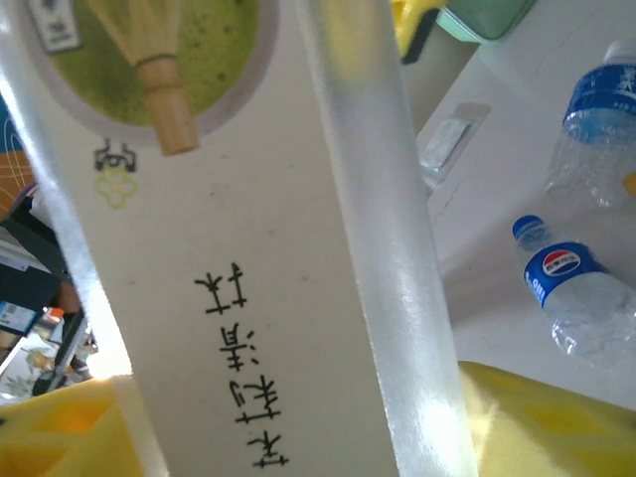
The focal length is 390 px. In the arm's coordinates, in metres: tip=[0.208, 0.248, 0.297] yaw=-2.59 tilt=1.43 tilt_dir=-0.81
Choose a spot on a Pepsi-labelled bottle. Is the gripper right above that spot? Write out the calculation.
Pepsi-labelled bottle: pixel (588, 305)
Where the gripper would land: right of the picture
Error right in the picture ≈ 0.004 m
Error up in the picture ≈ 0.131 m
Picture right, in the arm's axes = (cos(yaw), sin(yaw)) = (cos(-2.59), sin(-2.59)) = (-0.852, -0.524)
Picture up, in the arm's axes = (-sin(yaw), cos(yaw)) = (0.524, -0.852)
Move = error right × picture right + error up × picture up = 0.004 × (-0.852, -0.524) + 0.131 × (0.524, -0.852) = (0.065, -0.114) m
Target = tip + move = (0.208, 0.248) + (0.065, -0.114) = (0.273, 0.134) m
Length of the move = √(0.065² + (-0.114)²) = 0.131 m
Lined up (within 0.02 m)? 0.131 ≥ 0.02, so no
